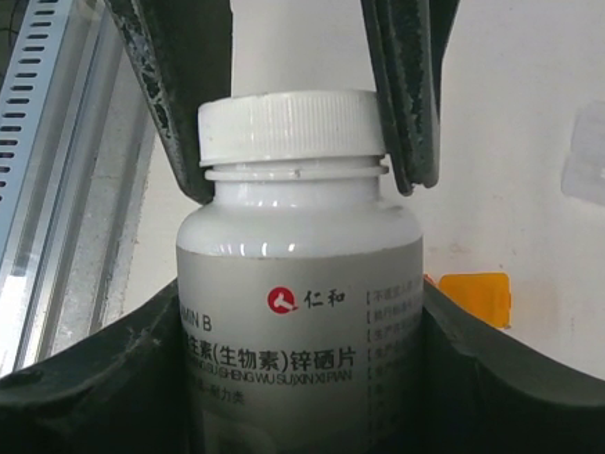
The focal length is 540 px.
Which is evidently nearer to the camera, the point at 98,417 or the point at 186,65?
the point at 98,417

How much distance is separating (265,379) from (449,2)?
3.21 inches

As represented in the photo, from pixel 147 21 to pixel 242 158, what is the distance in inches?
1.22

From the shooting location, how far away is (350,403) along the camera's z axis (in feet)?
0.31

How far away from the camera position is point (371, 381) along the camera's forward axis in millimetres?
96

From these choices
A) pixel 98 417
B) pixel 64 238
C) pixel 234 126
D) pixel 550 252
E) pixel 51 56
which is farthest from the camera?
pixel 51 56

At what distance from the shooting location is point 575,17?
0.36m

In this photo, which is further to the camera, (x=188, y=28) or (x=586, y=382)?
(x=188, y=28)

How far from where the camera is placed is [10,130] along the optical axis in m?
0.39

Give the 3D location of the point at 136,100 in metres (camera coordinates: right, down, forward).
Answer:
(-0.119, -0.091, 0.384)

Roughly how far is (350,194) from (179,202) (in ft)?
0.88

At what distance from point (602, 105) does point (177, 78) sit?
0.30 metres

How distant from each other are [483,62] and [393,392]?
31.3cm

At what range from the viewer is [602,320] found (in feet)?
0.99

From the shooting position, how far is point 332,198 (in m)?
0.10

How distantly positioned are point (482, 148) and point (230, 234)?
0.922ft

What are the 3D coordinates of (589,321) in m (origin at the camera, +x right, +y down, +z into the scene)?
(0.163, 0.054, 0.304)

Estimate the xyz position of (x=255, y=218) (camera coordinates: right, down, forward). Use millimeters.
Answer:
(-8, -2, 96)

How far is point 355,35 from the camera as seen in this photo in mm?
376

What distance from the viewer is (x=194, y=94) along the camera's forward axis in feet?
0.36

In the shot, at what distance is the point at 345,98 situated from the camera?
0.317 feet

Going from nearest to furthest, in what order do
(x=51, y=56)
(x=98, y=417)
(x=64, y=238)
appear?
(x=98, y=417), (x=64, y=238), (x=51, y=56)

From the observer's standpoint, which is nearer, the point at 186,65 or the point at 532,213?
the point at 186,65
